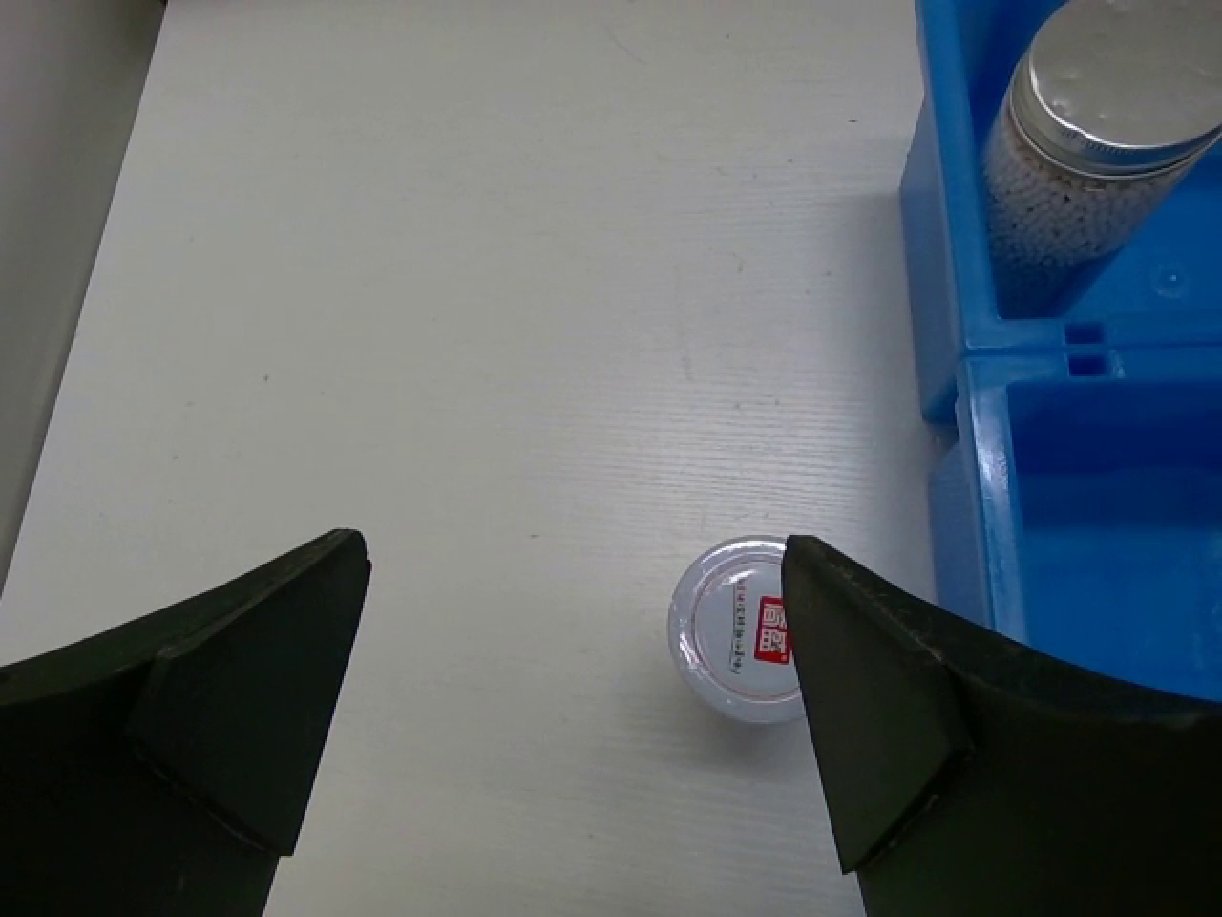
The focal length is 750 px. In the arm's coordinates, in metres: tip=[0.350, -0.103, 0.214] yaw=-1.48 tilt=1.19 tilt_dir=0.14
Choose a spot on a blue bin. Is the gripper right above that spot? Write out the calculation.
Blue bin: pixel (1156, 295)
Going straight down, the gripper lands at: (652, 633)
Gap right in the picture ~ 0.233 m
Gap up in the picture ~ 0.145 m
Picture right, in the arm's axes = (cos(yaw), sin(yaw)) = (cos(-1.48), sin(-1.48)) = (0.091, -0.996)
Picture up, in the arm's axes = (-sin(yaw), cos(yaw)) = (0.996, 0.091)
Move = gap right * picture right + gap up * picture up = 0.233 * (0.091, -0.996) + 0.145 * (0.996, 0.091) = (0.166, -0.219) m
Target = tip + move = (0.350, -0.103) + (0.166, -0.219) = (0.516, -0.322) m
Distance to move = sqrt(0.166**2 + (-0.219)**2) = 0.275 m
Lined up (within 0.02 m)? 0.275 >= 0.02, so no
